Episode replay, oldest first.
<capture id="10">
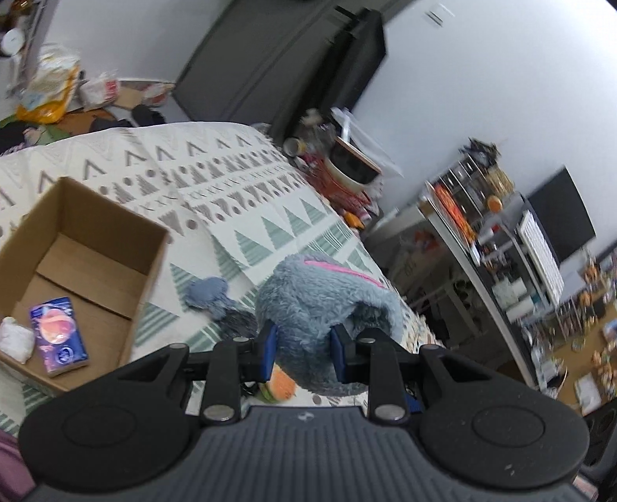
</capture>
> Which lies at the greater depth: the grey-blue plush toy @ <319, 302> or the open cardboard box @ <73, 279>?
the open cardboard box
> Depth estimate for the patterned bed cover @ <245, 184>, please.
57.5 cm
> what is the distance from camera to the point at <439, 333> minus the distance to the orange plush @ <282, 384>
80.7 cm
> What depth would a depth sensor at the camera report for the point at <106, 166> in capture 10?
36.3 cm
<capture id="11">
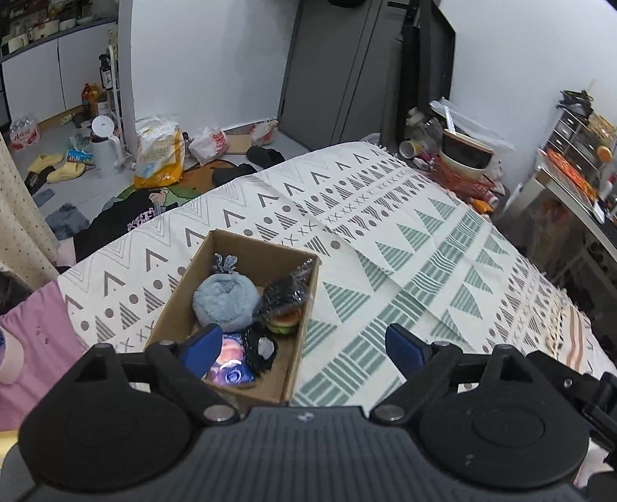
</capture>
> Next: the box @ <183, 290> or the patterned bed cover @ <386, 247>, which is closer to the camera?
the box
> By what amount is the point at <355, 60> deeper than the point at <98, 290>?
80.3 cm
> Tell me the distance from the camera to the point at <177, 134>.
108.3 cm
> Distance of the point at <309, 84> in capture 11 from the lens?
141.3 cm
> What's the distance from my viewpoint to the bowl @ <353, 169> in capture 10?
73.5 cm
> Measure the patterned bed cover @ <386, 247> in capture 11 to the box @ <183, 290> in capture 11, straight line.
36.5 cm
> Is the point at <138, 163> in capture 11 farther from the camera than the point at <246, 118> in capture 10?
no
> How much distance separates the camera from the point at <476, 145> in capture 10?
86.5 cm
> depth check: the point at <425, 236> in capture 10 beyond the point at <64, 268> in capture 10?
yes
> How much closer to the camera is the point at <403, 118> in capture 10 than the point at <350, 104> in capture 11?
30.6 cm
